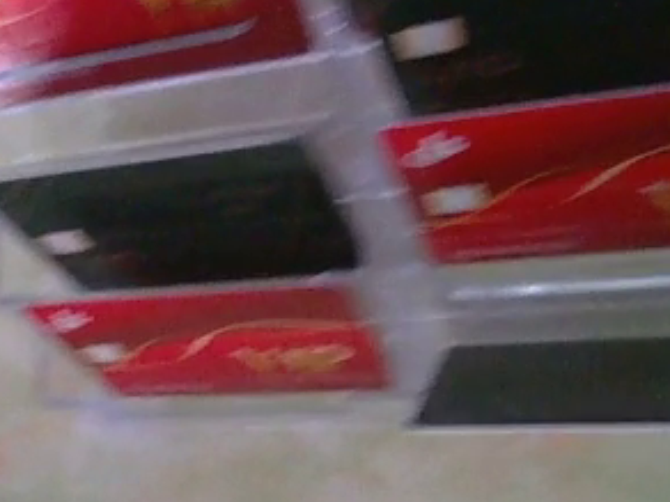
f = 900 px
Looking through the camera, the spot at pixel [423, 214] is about 19.6 cm away.
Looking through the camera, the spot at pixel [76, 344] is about 23.1 cm away.
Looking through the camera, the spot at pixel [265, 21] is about 18.9 cm away.
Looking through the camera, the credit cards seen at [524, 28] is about 17.0 cm away.
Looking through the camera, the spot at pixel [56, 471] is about 26.5 cm away.
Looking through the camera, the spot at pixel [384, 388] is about 23.5 cm away.
